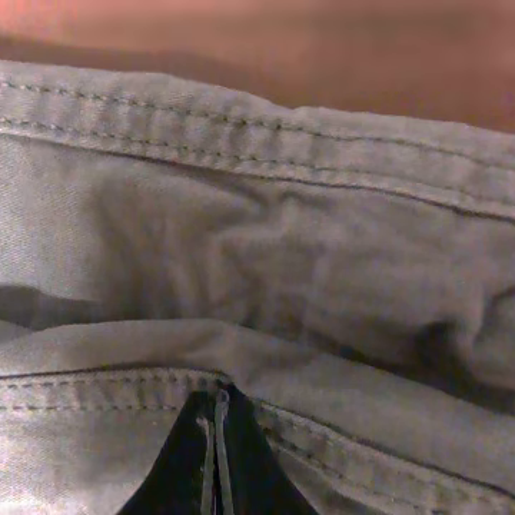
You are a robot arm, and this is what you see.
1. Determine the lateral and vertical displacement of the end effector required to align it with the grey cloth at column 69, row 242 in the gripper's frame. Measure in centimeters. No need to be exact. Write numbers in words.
three centimetres to the left / three centimetres up
